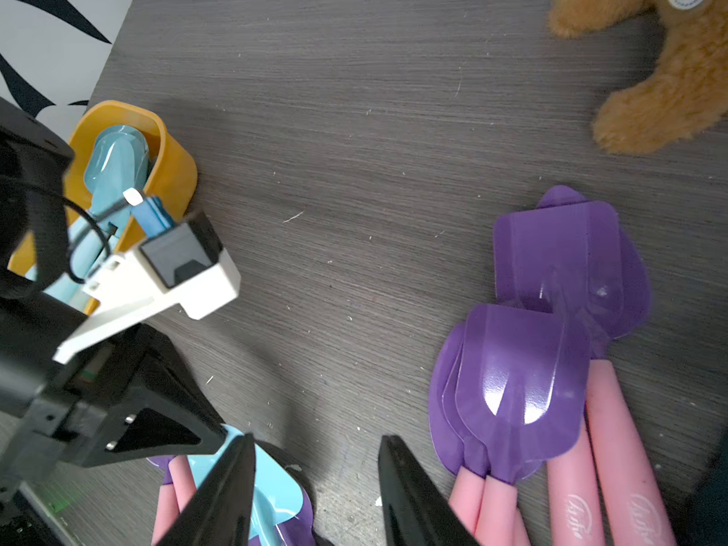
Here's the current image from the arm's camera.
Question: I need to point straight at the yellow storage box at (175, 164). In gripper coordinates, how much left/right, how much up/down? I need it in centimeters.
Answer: Shift 15.7 centimeters left and 4.1 centimeters up.

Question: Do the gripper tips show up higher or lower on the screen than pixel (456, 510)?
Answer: In the photo, the gripper tips appear higher than pixel (456, 510).

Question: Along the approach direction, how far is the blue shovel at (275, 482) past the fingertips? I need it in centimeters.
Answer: 8.9 centimeters from the fingertips.

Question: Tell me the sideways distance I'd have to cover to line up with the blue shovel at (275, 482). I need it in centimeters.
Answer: From here, 3.9 centimeters left.

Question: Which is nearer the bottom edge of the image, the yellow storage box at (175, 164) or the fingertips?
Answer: The fingertips are nearer the bottom of the image than the yellow storage box at (175, 164).

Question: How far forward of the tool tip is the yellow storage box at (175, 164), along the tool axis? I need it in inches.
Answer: 10.8 inches forward.

